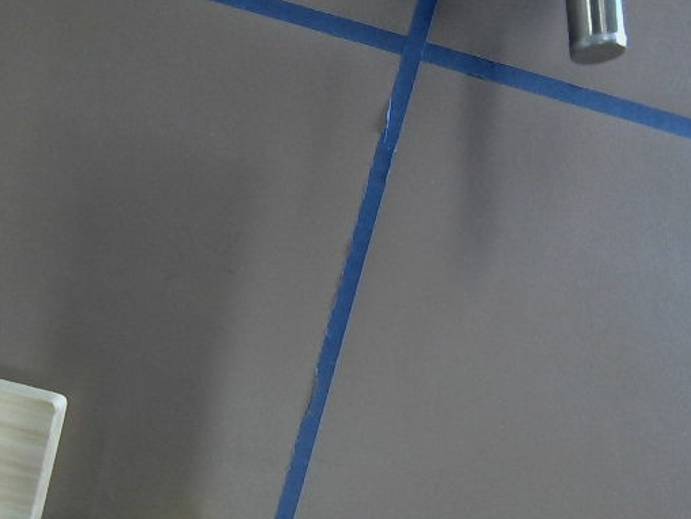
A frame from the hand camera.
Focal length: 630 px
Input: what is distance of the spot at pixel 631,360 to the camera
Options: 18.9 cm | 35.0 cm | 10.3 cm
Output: 35.0 cm
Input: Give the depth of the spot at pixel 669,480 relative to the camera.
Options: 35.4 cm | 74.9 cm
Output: 35.4 cm
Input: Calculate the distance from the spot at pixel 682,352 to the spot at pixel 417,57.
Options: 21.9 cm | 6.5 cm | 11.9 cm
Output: 21.9 cm
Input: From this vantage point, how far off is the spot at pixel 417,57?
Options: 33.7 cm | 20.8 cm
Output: 33.7 cm
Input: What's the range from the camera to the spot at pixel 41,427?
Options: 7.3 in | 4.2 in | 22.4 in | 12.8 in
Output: 12.8 in
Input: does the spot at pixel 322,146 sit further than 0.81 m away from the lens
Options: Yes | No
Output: No
